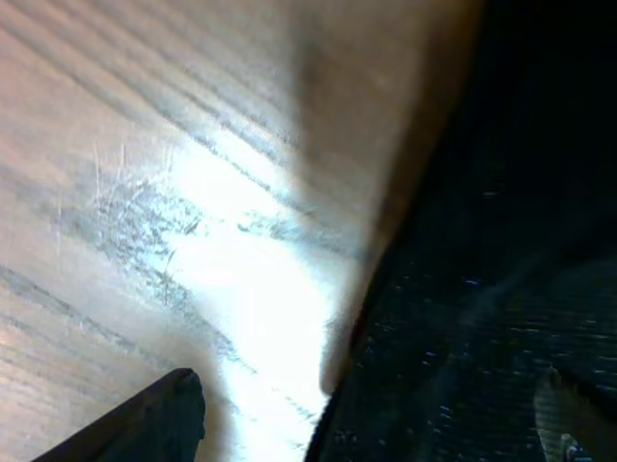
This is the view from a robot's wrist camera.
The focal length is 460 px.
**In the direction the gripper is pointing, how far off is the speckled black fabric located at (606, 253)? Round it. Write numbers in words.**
Three inches

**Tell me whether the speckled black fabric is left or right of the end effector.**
Right

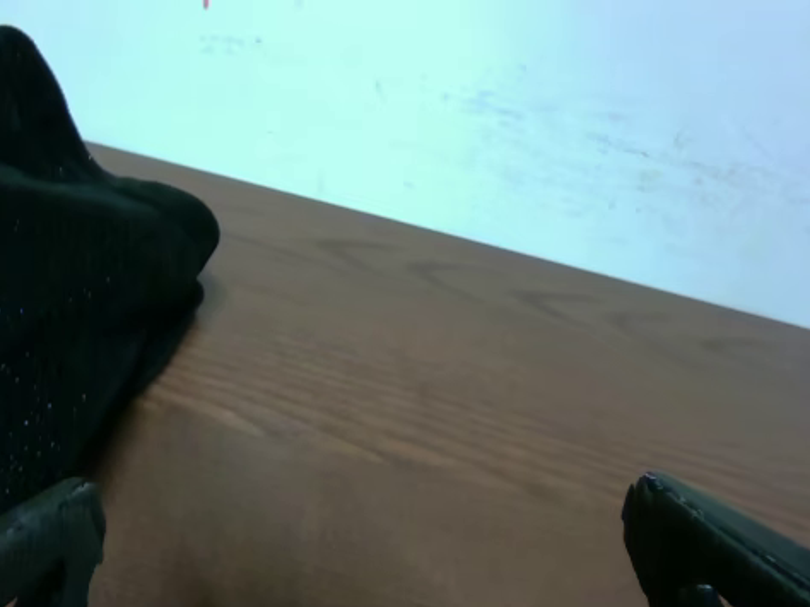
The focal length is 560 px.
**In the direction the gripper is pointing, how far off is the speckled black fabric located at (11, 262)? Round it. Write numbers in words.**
Five inches

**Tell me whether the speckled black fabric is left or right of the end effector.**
Left

